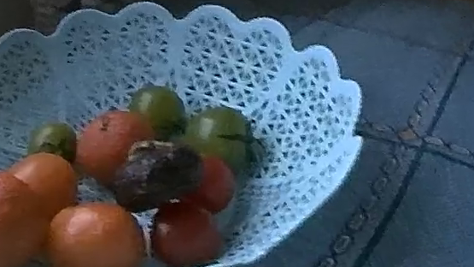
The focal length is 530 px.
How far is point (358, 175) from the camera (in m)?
0.270
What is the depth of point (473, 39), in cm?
41.3
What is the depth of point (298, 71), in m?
0.273
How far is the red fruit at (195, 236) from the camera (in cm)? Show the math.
Physical span ≈ 2.8 cm
Endpoints: (152, 236), (220, 236)
Apparent span = 220 - 152 = 68 px
Depth = focal length × physical span / apparent span = 530 × 2.8 / 68 = 21.8 cm
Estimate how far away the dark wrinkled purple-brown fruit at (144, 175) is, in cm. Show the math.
Physical span ≈ 3.8 cm
Endpoints: (111, 190), (198, 153)
Apparent span = √((198 - 111)² + (190 - 153)²) = 95 px
Depth = focal length × physical span / apparent span = 530 × 3.8 / 95 = 21.2 cm
